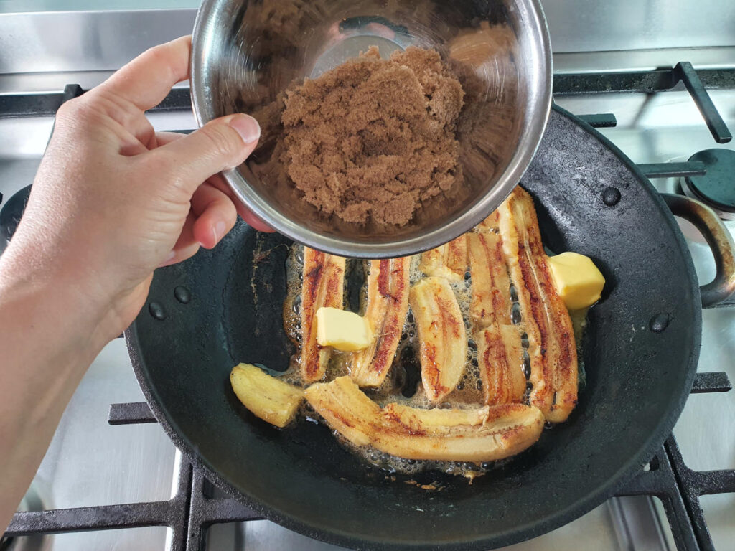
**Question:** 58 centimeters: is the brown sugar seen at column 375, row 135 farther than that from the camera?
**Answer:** no

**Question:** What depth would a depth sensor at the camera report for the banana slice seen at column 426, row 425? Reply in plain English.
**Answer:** About 36.8 centimeters.

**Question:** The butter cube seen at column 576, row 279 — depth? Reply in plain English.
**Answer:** 40.6 centimeters.

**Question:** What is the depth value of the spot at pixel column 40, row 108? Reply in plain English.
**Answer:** Close to 48.9 centimeters.

